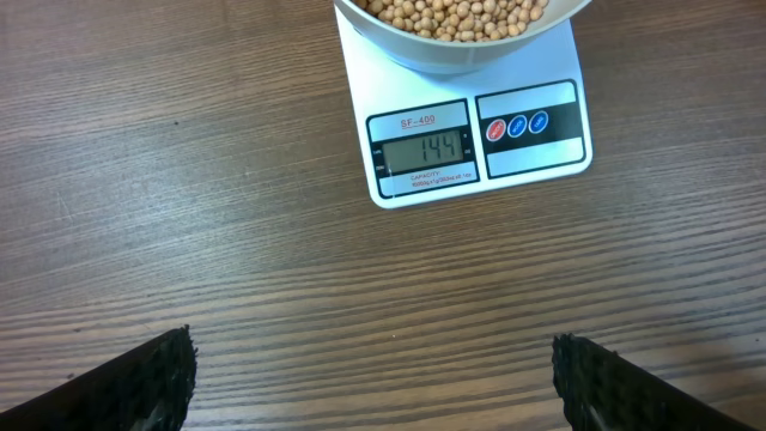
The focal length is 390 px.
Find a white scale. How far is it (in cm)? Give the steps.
Position in the image: (482, 131)
Endpoints: (355, 111), (580, 69)
Size in pixels = sqrt((580 - 355)**2 + (111 - 69)**2) = 229 px
Actual size ~ 15.1 cm
Distance = focal length * actual size / size in pixels = 390 * 15.1 / 229 = 25.7 cm
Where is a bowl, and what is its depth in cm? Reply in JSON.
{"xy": [429, 55], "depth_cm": 19.1}
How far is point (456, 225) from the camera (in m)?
0.274
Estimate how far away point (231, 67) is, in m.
0.280
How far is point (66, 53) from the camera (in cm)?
28.2
